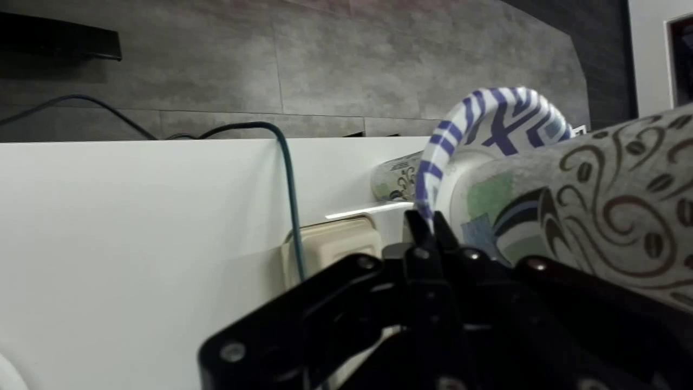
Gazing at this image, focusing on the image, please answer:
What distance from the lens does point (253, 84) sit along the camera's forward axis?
58.40 inches

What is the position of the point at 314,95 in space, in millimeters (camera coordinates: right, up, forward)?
(-147, 429, 1691)

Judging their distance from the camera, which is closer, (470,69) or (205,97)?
(205,97)

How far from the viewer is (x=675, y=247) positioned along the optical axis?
0.121 m

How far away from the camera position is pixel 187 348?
0.403 meters

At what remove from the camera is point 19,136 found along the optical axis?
3.299 feet

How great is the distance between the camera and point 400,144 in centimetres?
66.9

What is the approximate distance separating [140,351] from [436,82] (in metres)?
2.258

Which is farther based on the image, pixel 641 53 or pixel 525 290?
pixel 641 53

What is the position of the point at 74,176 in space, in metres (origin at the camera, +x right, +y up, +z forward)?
(-0.241, 0.018, 0.349)

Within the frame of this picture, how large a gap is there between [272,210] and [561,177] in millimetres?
373

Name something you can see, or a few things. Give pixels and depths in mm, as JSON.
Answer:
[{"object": "bowl", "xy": [440, 147], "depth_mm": 170}, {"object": "tapered white printed paper cup", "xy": [607, 205], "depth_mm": 136}]

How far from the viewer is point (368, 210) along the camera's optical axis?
598mm

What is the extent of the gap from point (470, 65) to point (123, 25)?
6.926ft

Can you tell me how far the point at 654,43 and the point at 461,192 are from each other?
654.3 cm

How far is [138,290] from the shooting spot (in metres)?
0.378

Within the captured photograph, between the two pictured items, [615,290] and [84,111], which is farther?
[84,111]

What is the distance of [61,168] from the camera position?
34.2 centimetres
